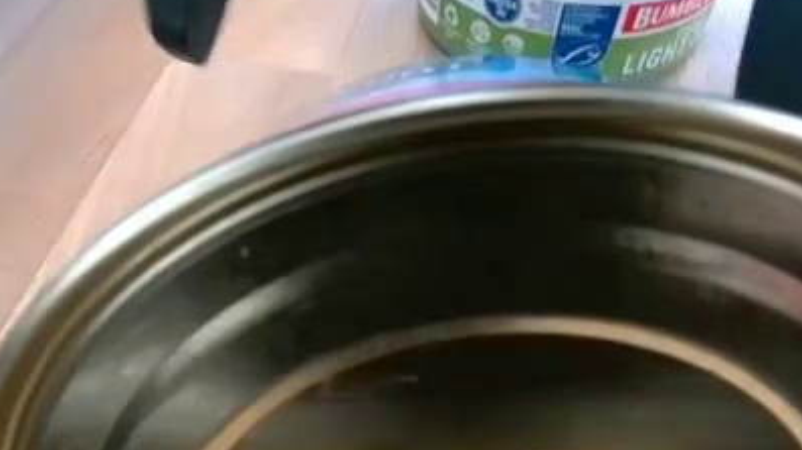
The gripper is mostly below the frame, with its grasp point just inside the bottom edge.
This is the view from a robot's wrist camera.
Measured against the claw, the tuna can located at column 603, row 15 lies right.
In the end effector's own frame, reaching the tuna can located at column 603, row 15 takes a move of 4.1cm to the right, 7.2cm up and 7.7cm forward.
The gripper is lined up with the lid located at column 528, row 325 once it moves 0.3cm to the right and 3.3cm up.
